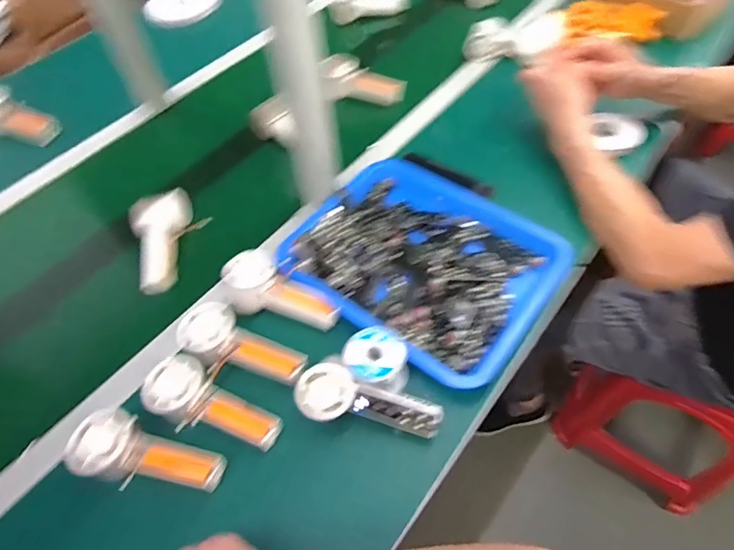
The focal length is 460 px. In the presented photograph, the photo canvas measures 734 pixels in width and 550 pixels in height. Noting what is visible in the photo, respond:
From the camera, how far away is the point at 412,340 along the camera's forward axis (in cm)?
55.8

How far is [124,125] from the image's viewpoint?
89.5 centimetres

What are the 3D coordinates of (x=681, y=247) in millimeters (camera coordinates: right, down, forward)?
(387, -34, 570)

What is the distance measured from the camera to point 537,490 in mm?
1211

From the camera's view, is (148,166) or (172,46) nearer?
(148,166)

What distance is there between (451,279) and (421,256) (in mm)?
52

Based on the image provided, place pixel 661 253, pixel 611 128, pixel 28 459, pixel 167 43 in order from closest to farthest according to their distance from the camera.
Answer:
pixel 28 459 → pixel 661 253 → pixel 611 128 → pixel 167 43

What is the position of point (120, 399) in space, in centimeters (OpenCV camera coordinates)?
(-30.8, 15.5, 57.8)

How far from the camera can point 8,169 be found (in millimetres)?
929

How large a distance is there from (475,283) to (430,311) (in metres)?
0.08

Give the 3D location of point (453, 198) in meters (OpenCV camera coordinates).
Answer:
(0.133, -0.119, 0.714)

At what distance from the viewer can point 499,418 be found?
1.23 meters

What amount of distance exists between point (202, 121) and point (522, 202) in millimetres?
711

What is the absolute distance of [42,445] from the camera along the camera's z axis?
0.54 meters

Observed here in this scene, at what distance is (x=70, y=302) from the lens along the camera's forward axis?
701 millimetres

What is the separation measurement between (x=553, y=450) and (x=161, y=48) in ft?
4.62

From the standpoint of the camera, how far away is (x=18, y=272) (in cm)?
84.6

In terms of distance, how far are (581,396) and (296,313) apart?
886mm

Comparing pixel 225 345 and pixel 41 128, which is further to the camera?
pixel 41 128

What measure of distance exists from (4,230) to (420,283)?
736 millimetres

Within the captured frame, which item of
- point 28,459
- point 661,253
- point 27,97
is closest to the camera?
point 28,459

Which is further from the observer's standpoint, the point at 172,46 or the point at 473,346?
the point at 172,46

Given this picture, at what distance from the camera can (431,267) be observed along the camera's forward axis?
62.7 cm
